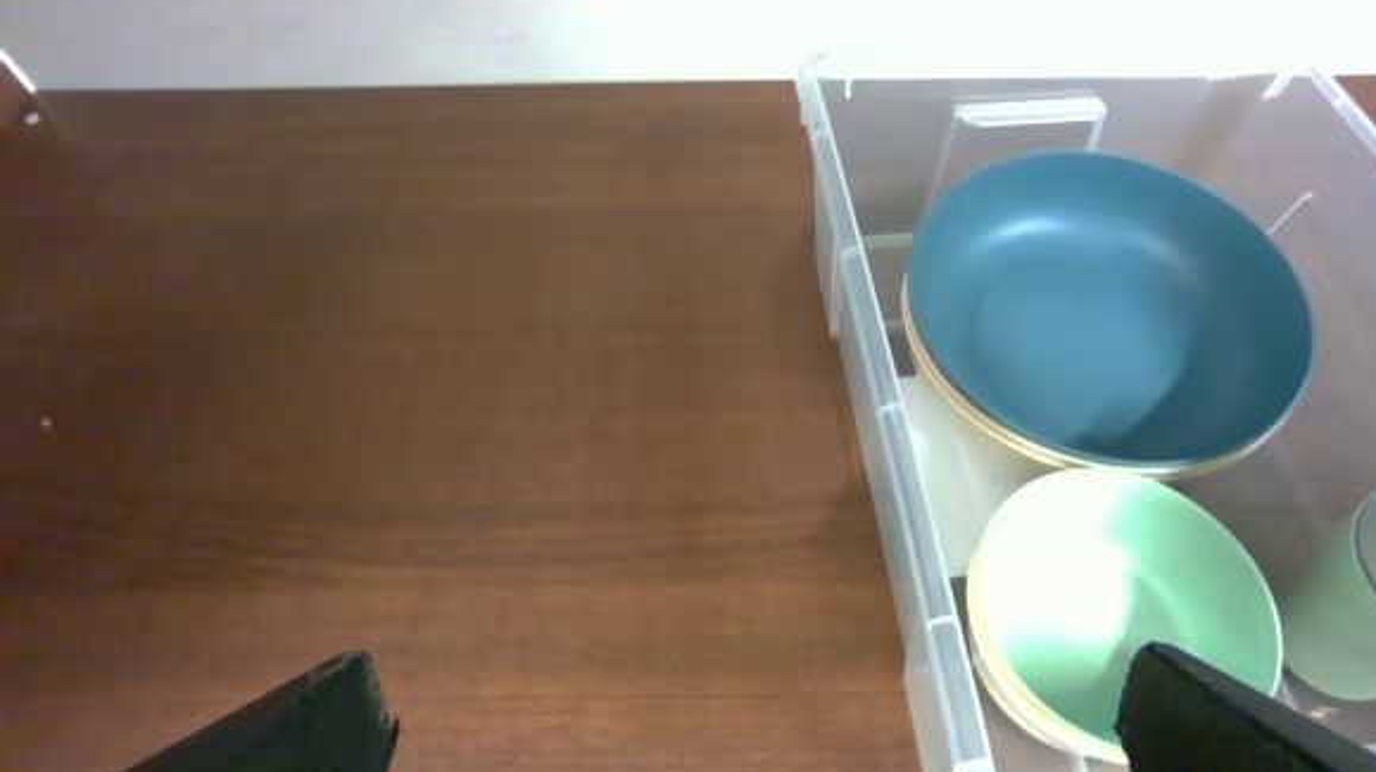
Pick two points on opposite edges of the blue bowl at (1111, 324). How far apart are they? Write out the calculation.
Actual span ≈ 20.0 cm
Edge pixels: (905, 290), (1312, 332)
Apparent span = √((1312 - 905)² + (332 - 290)²) = 409 px
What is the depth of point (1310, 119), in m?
0.406
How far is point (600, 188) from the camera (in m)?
0.551
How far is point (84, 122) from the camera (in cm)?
58.9
